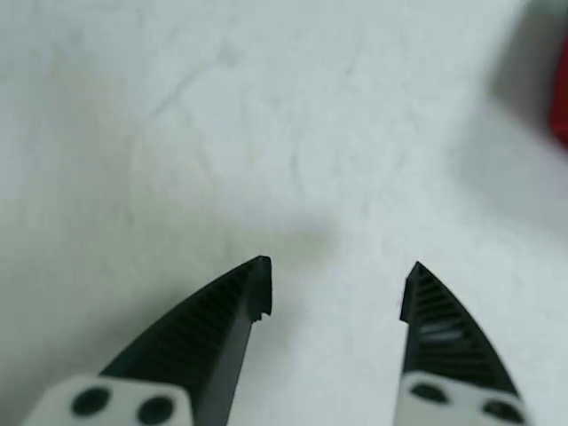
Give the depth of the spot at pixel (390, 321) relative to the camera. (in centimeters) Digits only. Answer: 15.7
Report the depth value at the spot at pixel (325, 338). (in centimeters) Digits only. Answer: 15.1
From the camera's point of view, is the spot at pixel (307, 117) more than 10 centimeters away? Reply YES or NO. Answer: YES
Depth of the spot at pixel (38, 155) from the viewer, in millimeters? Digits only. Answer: 148
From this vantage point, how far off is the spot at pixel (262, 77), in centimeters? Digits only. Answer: 17.4
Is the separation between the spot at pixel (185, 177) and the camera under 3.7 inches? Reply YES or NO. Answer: NO
